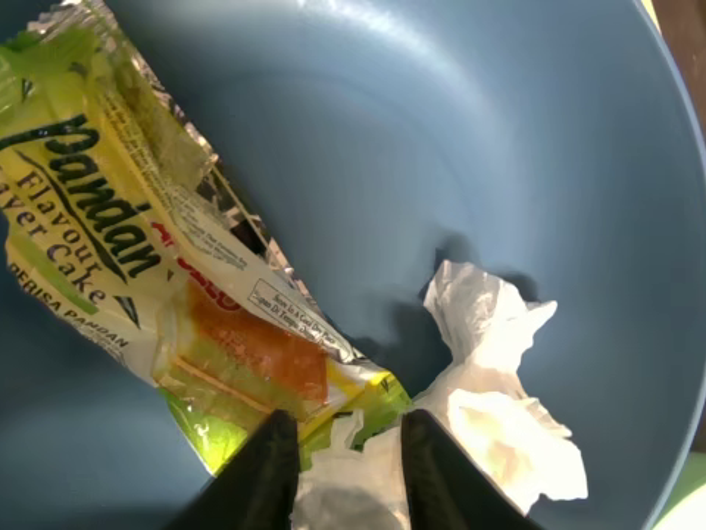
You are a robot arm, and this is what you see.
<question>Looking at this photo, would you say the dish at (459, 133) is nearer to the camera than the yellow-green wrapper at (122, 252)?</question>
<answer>No</answer>
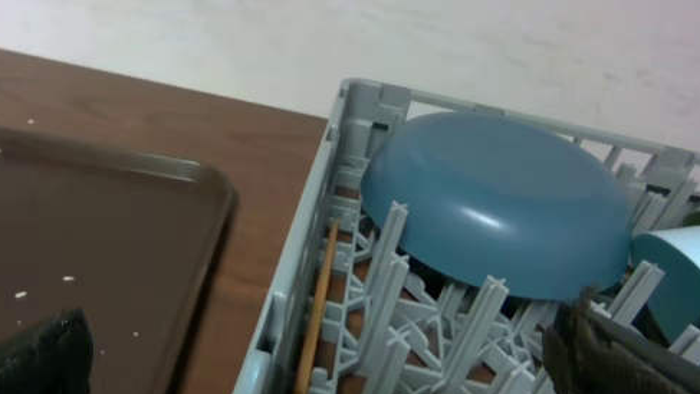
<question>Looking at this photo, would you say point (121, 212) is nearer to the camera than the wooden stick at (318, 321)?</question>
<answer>No</answer>
